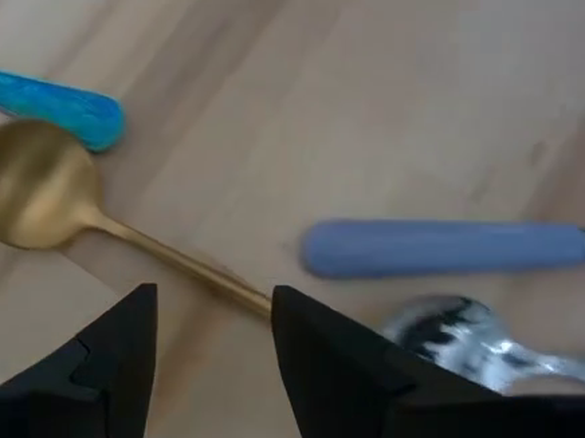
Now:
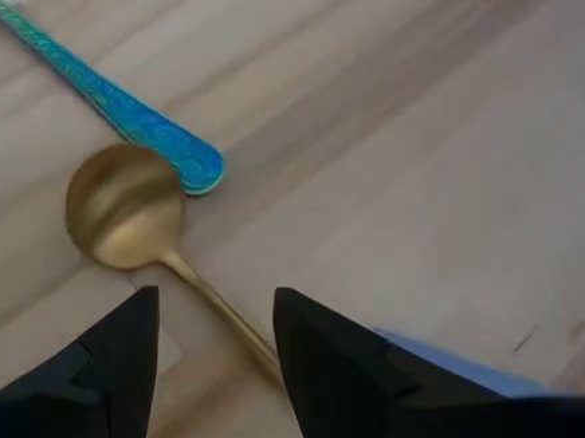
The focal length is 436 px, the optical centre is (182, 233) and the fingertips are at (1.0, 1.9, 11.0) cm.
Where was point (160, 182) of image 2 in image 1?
[60, 149]
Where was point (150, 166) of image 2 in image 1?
[45, 136]
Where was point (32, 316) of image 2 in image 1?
out of view
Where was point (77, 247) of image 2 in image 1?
out of view
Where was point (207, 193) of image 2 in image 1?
[113, 144]
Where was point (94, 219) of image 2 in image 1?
[3, 206]
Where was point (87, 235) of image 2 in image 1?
[1, 224]
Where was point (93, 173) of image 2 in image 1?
out of view
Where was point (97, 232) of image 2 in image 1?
[10, 219]
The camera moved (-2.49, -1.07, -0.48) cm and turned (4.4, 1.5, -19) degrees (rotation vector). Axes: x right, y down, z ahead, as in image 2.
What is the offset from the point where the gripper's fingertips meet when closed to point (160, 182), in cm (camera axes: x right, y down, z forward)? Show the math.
In image 1: (60, 149)
Lens distortion: small
Without the rotation = (60, 149) rotated by (-4.4, -1.5, 19) degrees = (78, 146)
Parallax in x = 78 − 160 = -82 px
Pixels from centre = 78 − 182 = -104 px
Depth = (focal length × move right − pixels from centre × move ahead) ÷ parallax = (436 × (-2.49) − (-104) × (-0.48)) ÷ (-82) = (-1085.64 − 49.92) ÷ (-82) = -1135.56 ÷ (-82) = 13.8 cm
Right of the camera = (x − centre x) × depth ÷ focal length = (160 − 182) × 13.8 ÷ 436 = -0.7 cm
Down from the camera = (y − centre y) × depth ÷ focal length = (182 − 233) × 13.8 ÷ 436 = -1.6 cm
From the fingertips = (right, down, depth) − fingertips = (-0.7, -1.6, 13.8) − (1.0, 1.9, 11.0) = (-1.7, -3.5, 2.8) cm
Would closing now pinch that exact spot? no
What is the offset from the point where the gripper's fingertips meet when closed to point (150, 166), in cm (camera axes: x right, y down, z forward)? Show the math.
In image 1: (45, 136)
Lens distortion: small
Without the rotation = (45, 136) rotated by (-4.4, -1.5, 19) degrees = (68, 129)
Parallax in x = 68 − 150 = -82 px
Pixels from centre = 68 − 182 = -114 px
Depth = (focal length × move right − pixels from centre × move ahead) ÷ parallax = (436 × (-2.49) − (-114) × (-0.48)) ÷ (-82) = (-1085.64 − 54.72) ÷ (-82) = -1140.36 ÷ (-82) = 13.9 cm
Right of the camera = (x − centre x) × depth ÷ focal length = (150 − 182) × 13.9 ÷ 436 = -1.0 cm
Down from the camera = (y − centre y) × depth ÷ focal length = (166 − 233) × 13.9 ÷ 436 = -2.1 cm
From the fingertips = (right, down, depth) − fingertips = (-1.0, -2.1, 13.9) − (1.0, 1.9, 11.0) = (-2.0, -4.0, 2.9) cm
Would closing now pinch that exact spot? no
